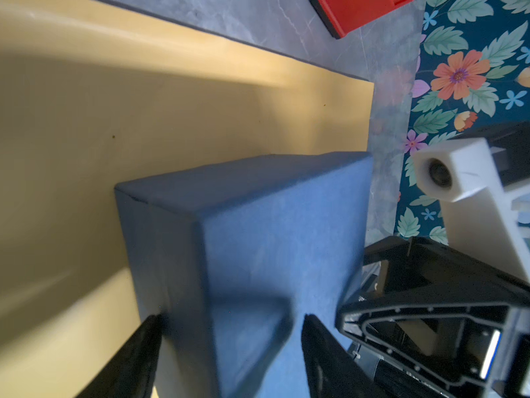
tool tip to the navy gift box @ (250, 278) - 3.4 cm
